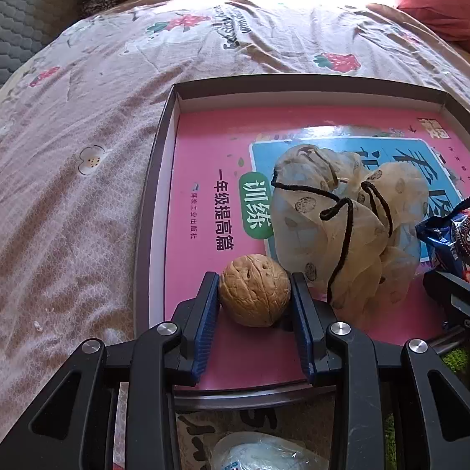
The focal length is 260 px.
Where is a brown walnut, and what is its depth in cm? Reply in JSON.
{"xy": [255, 289], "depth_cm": 10.1}
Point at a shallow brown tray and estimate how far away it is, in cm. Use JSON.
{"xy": [154, 177], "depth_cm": 14.5}
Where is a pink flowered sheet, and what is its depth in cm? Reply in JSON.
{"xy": [52, 160], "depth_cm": 18.4}
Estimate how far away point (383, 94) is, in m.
0.223
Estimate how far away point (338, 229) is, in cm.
9.6
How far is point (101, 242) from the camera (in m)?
0.147
